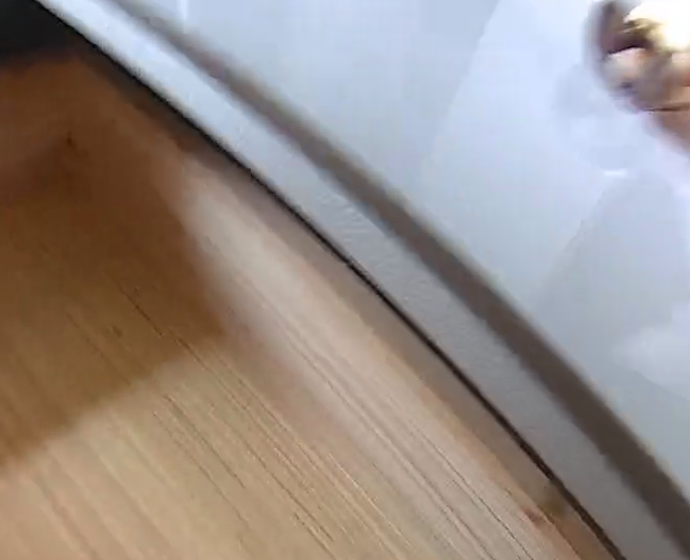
pixel <161, 530> observed depth: 27.0 centimeters
pixel <112, 362> depth value: 30.8 centimeters
pixel <46, 347> camera range: 30.4 centimeters
pixel <112, 362> distance from pixel <169, 159>: 9.0 centimeters
depth of pixel <169, 159>: 32.1 centimeters
viewer distance to pixel <31, 174>: 35.1 centimeters
z offset pixel <111, 232> from pixel <142, 517>: 7.5 centimeters
